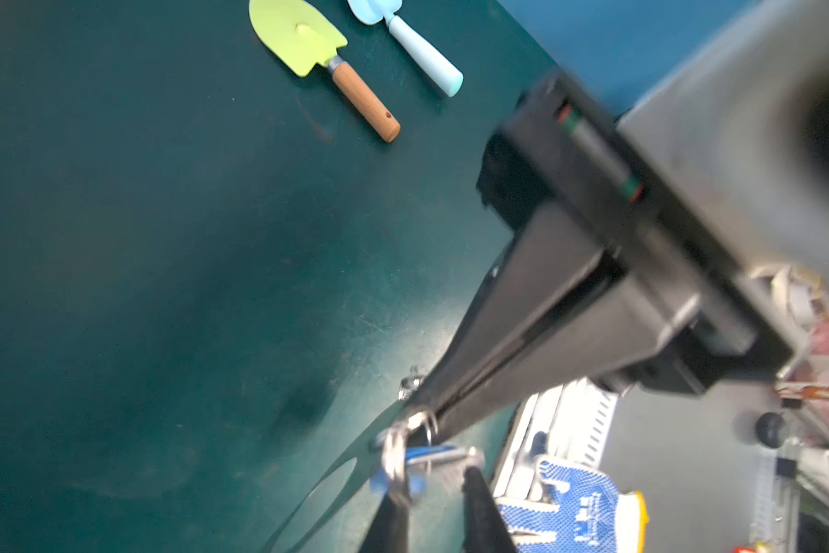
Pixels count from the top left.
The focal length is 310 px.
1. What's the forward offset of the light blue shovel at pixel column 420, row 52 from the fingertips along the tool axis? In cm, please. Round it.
38 cm
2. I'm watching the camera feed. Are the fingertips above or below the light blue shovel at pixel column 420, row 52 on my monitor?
Below
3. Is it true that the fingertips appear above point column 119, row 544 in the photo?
Yes
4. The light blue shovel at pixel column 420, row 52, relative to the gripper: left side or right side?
Left
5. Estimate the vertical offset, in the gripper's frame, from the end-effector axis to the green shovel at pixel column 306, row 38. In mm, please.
Up by 174 mm
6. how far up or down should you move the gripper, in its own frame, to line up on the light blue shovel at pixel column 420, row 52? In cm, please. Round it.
Up by 17 cm
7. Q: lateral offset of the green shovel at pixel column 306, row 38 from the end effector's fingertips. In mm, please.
Left by 126 mm
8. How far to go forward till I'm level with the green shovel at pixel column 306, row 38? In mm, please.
335 mm
